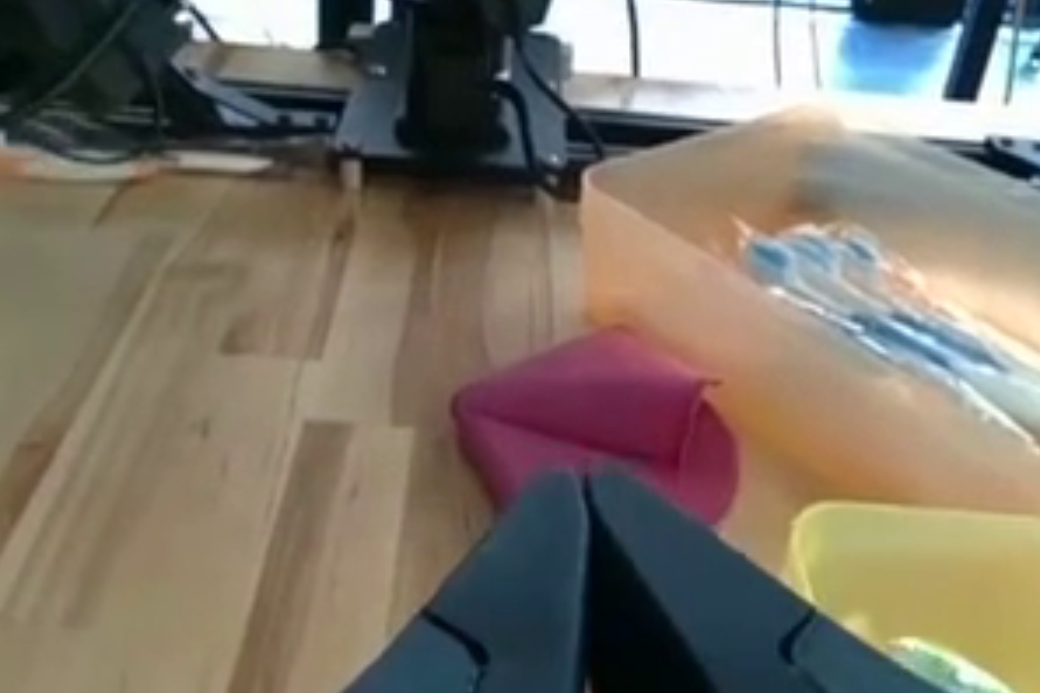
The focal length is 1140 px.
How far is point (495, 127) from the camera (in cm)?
63.2
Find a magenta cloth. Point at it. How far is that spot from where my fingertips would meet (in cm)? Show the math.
Where the fingertips would meet: pixel (597, 507), depth ≈ 10.9 cm
Magenta cloth: pixel (593, 404), depth ≈ 43.7 cm
Forward = object depth - fingertip depth = 43.7 - 10.9 = 32.8 cm
Right of the fingertips ≈ 3.0 cm
Down from the fingertips ≈ 1.6 cm
Total distance = √(forward² + right² + down²) = √(32.8² + 3.0² + 1.6²) = 33.0 cm
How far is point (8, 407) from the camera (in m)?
0.440
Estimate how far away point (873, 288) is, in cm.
52.9
